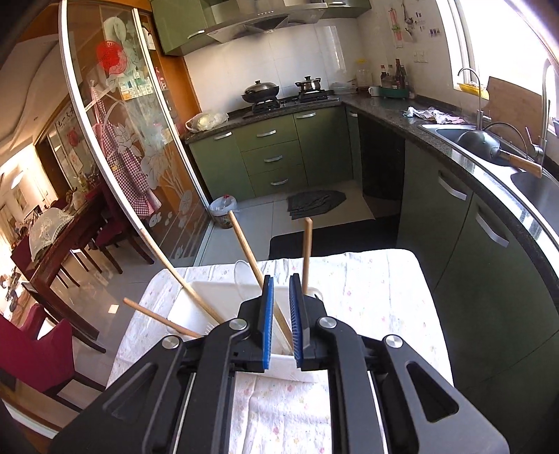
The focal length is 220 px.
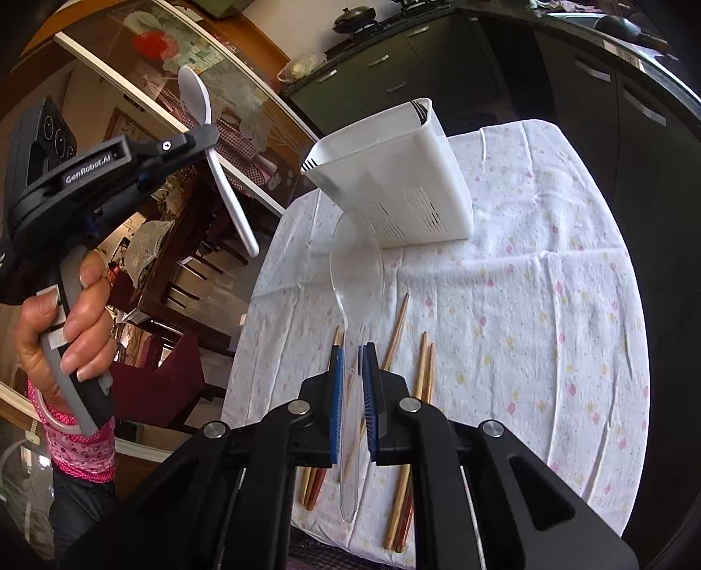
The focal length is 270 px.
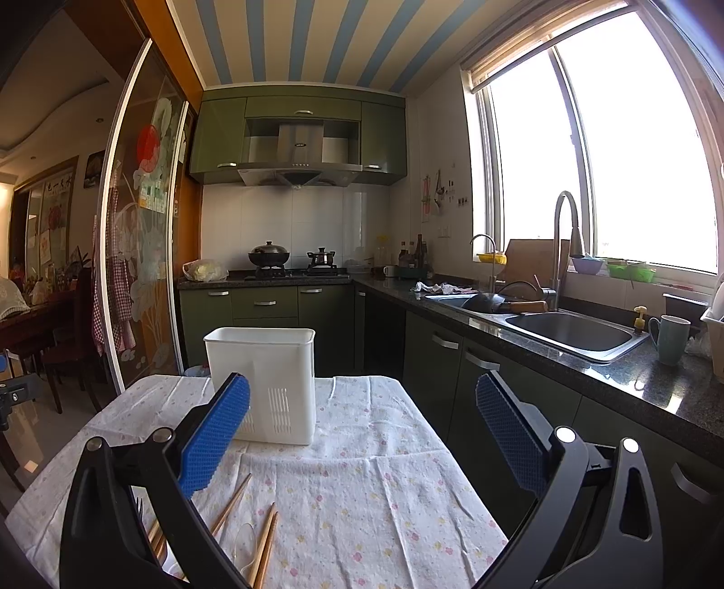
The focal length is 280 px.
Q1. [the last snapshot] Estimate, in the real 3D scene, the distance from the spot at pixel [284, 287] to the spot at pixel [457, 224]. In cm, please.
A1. 123

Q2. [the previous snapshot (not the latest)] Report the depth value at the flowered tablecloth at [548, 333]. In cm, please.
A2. 20

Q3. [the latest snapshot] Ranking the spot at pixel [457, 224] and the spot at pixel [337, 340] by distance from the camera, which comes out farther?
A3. spot at pixel [337, 340]

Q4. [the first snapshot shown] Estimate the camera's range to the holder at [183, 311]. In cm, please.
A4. 20

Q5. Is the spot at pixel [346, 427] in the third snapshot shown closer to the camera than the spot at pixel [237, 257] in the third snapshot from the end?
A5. yes

